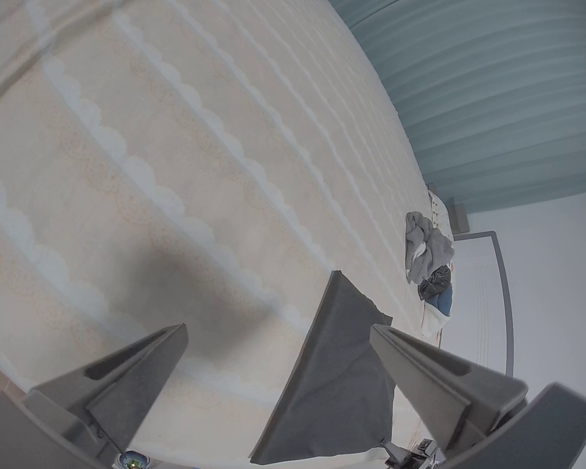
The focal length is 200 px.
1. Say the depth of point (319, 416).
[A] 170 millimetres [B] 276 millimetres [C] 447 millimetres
A
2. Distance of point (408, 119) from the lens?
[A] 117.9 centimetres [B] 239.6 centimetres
A
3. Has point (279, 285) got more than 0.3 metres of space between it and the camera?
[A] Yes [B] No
B
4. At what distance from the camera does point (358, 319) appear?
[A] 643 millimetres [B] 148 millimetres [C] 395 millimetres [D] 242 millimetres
D
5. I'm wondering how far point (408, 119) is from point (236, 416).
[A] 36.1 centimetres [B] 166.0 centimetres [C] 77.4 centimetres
B
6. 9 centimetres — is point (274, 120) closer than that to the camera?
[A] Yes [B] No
B
